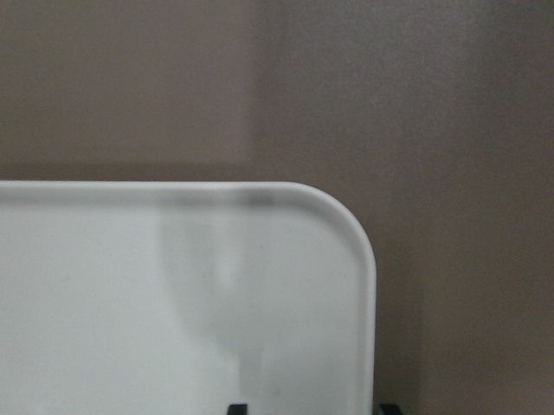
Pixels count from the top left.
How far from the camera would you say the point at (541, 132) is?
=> 0.141 m
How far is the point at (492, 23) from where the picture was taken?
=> 0.141 m
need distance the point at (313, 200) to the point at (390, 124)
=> 0.041 m
